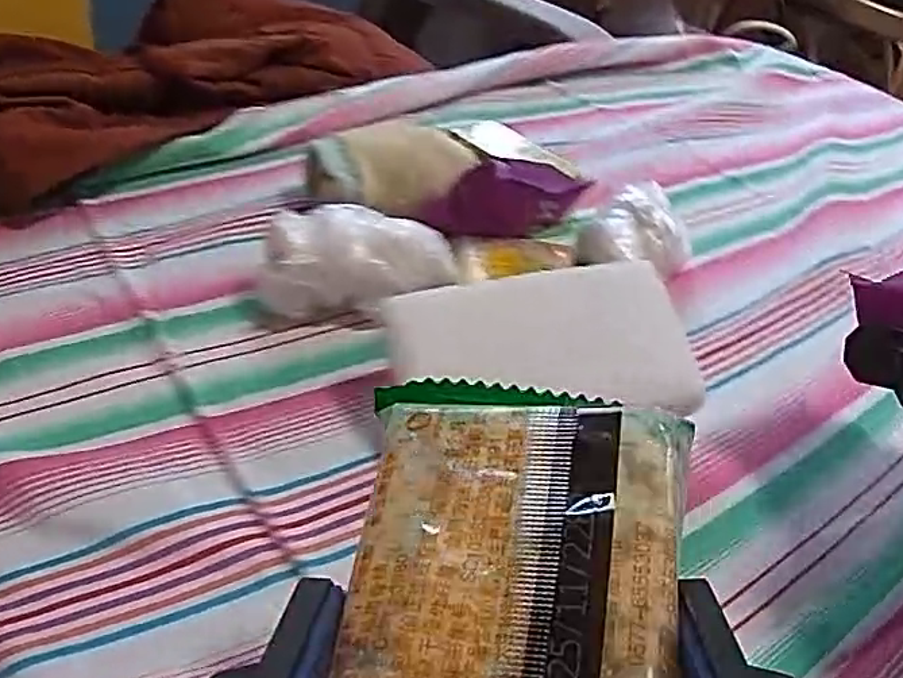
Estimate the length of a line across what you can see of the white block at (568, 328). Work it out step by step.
Real size ≈ 10.4 cm
Edge pixels: (381, 308), (688, 341)
Size in the image = √((688 - 381)² + (341 - 308)²) = 309 px
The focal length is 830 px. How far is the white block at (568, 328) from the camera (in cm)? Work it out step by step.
Distance from the camera = focal length · real size / size in the image = 830 · 10.4 / 309 = 27.9 cm
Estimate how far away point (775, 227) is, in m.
0.445
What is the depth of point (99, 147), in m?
0.362
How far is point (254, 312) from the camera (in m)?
0.313
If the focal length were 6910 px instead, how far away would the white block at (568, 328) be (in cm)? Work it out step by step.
Distance from the camera = focal length · real size / size in the image = 6910 · 10.4 / 309 = 232.6 cm
